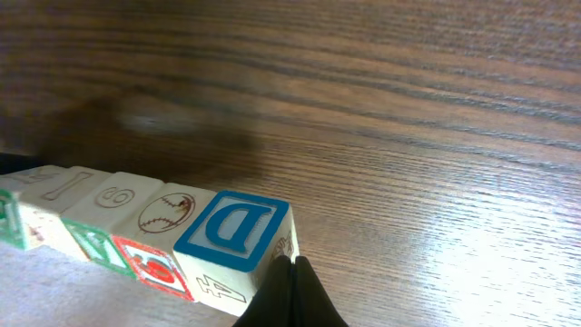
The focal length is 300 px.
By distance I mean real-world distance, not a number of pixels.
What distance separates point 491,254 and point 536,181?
3.7cm

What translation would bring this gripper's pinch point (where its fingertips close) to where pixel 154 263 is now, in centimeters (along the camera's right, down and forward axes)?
(-4.8, 0.2, 1.1)

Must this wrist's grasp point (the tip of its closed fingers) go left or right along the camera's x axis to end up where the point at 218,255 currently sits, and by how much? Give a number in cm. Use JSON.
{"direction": "left", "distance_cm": 2.1}

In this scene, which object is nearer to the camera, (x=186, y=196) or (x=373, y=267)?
(x=186, y=196)

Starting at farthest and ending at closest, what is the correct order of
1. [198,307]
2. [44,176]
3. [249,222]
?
[198,307], [44,176], [249,222]

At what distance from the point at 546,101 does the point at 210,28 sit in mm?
136

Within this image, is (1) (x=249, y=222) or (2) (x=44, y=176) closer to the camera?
(1) (x=249, y=222)

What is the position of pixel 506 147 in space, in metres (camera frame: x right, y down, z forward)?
(0.087, -0.006, 0.117)

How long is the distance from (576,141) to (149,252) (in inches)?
6.46

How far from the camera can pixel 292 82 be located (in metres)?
0.125

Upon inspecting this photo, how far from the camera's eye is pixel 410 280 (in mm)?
143

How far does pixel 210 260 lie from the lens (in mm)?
90

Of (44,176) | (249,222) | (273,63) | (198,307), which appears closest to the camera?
(249,222)

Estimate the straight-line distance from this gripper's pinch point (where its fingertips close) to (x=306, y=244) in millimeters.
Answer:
55

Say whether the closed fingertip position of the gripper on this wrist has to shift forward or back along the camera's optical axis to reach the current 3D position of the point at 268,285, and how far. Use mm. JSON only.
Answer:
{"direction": "back", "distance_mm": 24}

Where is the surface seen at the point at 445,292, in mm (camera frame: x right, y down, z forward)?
(76, 63, 142)

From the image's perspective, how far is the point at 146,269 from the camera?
4.36 inches

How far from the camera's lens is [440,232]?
13.3 cm

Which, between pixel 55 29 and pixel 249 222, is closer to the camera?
pixel 249 222

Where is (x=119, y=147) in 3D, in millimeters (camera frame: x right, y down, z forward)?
(-87, -8, 152)

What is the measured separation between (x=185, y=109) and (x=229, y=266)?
8.1 centimetres

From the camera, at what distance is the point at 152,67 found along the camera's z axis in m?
0.135

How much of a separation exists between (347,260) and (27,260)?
207 millimetres

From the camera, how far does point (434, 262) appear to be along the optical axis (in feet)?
0.452

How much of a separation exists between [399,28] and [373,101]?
2.9 cm

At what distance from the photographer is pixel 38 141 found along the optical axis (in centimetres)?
16.1

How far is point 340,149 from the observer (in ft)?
0.427
